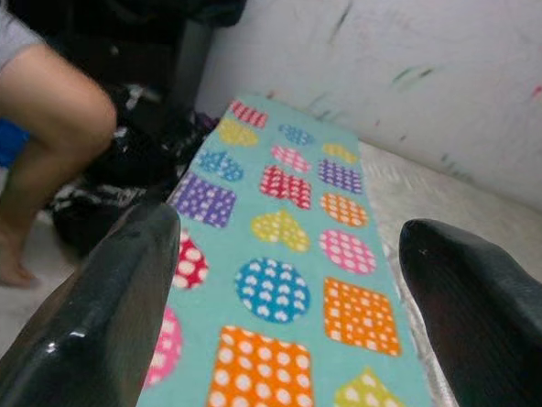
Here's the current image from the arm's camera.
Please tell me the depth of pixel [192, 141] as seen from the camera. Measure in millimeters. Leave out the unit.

1034

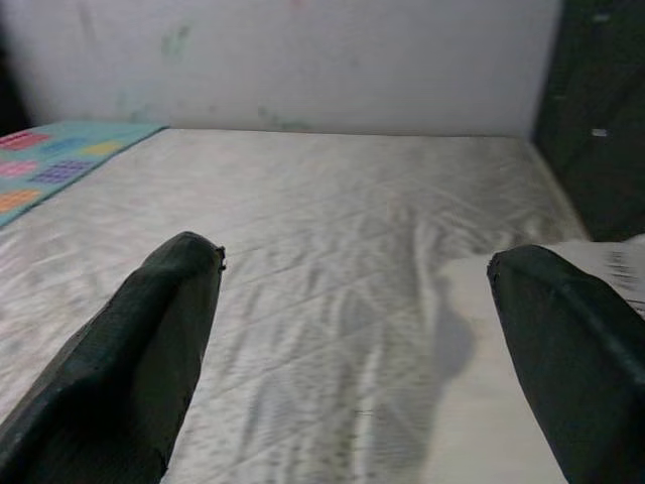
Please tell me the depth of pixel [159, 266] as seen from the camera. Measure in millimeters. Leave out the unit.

77

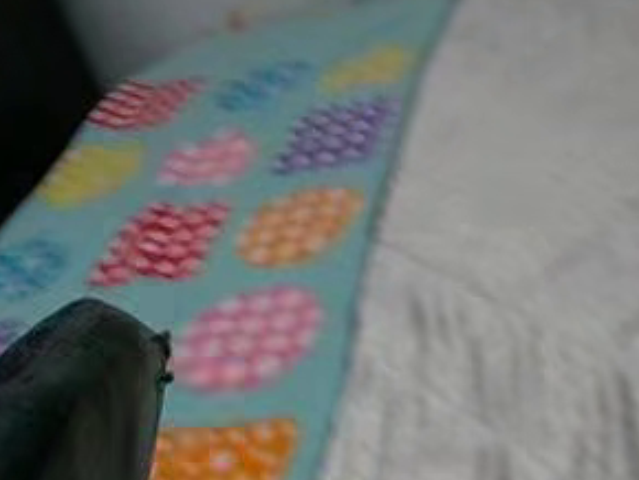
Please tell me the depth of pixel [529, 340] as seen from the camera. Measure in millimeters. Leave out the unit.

629

